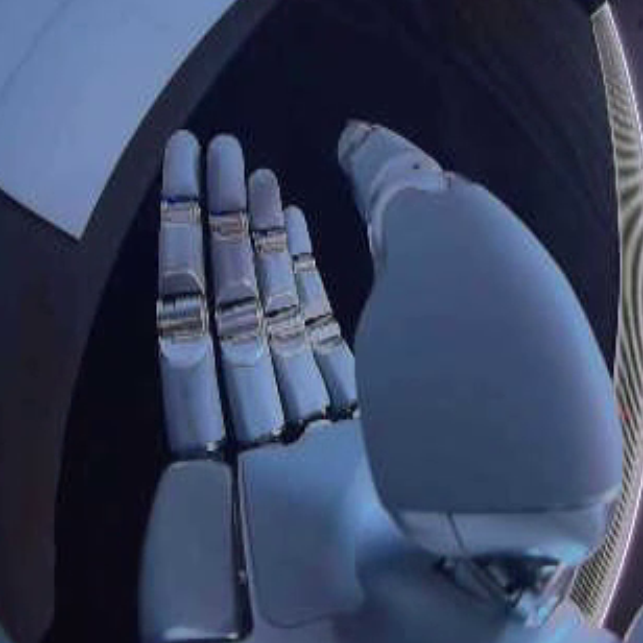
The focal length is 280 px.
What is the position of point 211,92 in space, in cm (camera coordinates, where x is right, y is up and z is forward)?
(-13.0, 19.1, 25.8)

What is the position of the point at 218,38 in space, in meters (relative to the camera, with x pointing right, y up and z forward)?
(-0.112, 0.207, 0.207)

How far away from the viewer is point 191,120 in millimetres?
251

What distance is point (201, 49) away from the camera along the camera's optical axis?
0.20m

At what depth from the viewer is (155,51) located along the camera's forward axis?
0.474 feet

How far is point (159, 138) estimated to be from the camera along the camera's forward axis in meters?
0.22

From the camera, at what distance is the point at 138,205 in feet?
0.80

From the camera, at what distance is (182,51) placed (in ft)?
0.56

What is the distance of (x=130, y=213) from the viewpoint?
0.771ft

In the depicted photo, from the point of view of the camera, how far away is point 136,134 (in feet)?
0.60

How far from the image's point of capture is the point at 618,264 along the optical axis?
0.82m
